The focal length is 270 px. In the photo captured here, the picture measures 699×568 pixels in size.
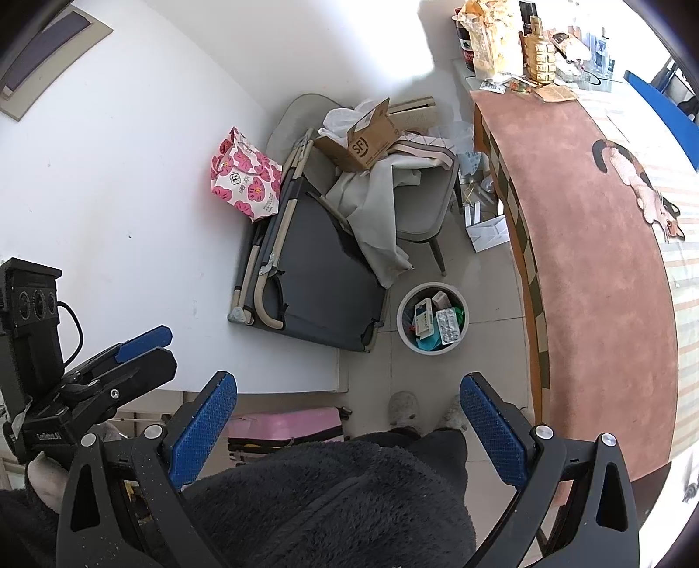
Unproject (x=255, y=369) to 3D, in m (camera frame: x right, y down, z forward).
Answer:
(-0.255, 0.204, 0.705)

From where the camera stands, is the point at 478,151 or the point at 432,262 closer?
the point at 478,151

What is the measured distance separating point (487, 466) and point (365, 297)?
87.6 centimetres

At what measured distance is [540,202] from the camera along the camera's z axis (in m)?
0.375

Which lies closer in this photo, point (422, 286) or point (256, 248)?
point (256, 248)

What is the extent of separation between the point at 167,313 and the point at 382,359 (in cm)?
89.2

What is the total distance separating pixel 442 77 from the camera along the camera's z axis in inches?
25.75

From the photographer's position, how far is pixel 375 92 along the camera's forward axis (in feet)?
2.459

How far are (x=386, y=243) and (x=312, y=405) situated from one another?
2.494 ft

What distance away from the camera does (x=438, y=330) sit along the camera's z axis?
0.847 meters

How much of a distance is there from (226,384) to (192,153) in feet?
2.284

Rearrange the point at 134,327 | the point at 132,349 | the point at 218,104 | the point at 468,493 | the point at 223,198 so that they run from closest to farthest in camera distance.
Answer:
1. the point at 132,349
2. the point at 134,327
3. the point at 223,198
4. the point at 218,104
5. the point at 468,493

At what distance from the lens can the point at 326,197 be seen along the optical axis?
85.8 centimetres

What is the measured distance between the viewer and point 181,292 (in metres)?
0.519

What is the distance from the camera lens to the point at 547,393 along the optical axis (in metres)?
0.385

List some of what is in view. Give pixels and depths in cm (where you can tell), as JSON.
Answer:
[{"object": "bench", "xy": [612, 261]}, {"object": "blister pack", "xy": [448, 326], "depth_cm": 81.1}]

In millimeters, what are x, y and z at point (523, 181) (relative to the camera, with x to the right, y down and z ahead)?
(336, -220, 398)

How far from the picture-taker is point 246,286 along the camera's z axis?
63.2cm
